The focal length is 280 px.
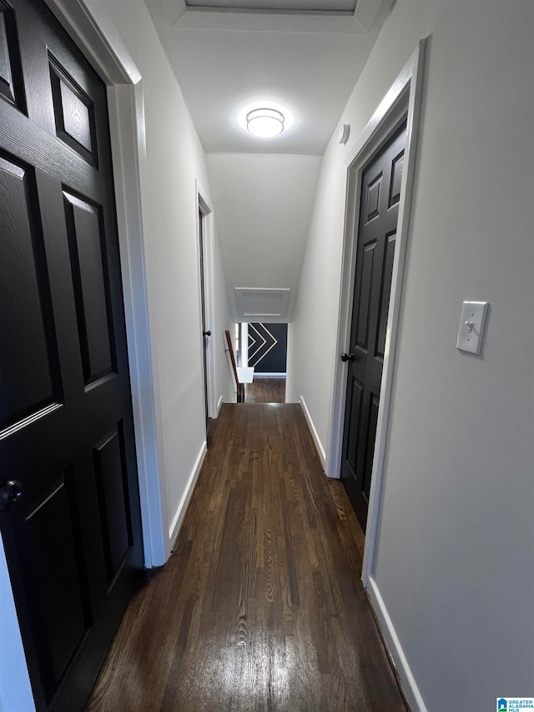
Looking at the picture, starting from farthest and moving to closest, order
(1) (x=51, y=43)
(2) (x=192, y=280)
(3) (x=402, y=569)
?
(2) (x=192, y=280)
(3) (x=402, y=569)
(1) (x=51, y=43)

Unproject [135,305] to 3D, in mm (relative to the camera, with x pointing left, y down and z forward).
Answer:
(526, -200, 1134)

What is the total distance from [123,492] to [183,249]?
52.2 inches

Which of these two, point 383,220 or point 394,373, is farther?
point 383,220

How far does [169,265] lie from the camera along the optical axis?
1.47 m

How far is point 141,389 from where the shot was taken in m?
1.21

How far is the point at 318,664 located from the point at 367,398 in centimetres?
109

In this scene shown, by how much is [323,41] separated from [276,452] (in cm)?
255

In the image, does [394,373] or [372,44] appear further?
[372,44]

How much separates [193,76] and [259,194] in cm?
127

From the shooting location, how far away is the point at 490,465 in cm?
65

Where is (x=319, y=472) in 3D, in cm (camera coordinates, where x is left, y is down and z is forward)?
(-40, 88, 214)

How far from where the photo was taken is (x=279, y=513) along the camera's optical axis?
174 centimetres

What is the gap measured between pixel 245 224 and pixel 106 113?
7.00 ft

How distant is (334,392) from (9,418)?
5.43 ft

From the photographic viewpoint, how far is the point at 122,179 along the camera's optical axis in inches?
41.8

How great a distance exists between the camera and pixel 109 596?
1056 mm

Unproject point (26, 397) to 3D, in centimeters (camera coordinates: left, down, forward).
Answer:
(58, 10, 68)

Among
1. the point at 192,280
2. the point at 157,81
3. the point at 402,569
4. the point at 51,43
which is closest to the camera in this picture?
the point at 51,43

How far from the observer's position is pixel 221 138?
223 cm

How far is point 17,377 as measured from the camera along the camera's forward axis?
26.0 inches

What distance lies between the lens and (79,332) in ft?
2.86

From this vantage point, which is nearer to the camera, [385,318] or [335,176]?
[385,318]
